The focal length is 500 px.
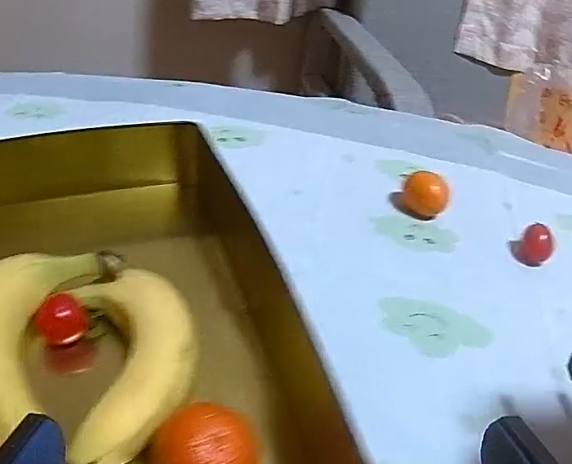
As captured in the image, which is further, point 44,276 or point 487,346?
point 487,346

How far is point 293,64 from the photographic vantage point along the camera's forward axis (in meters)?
1.33

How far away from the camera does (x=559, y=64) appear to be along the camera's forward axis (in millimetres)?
970

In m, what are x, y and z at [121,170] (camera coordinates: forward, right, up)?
(0.343, -0.116, 0.045)

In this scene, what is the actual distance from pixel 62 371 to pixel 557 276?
1.136 ft

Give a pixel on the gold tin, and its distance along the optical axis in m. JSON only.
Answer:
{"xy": [269, 270], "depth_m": 0.234}

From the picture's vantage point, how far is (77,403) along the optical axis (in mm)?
208

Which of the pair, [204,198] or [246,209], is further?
[204,198]

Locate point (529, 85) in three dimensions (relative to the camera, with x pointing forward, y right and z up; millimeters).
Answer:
(652, 356, 220)

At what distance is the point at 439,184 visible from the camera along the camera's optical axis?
1.237 feet

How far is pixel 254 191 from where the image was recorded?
1.252ft

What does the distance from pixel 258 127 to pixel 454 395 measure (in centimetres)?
31.7

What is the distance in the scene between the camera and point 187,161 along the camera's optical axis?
35.5cm

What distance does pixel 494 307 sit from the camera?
0.31 meters

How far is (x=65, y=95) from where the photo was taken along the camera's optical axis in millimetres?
500

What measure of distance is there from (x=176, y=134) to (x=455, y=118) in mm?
895

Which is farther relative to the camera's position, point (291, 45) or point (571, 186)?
point (291, 45)

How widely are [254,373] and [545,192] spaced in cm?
37.4
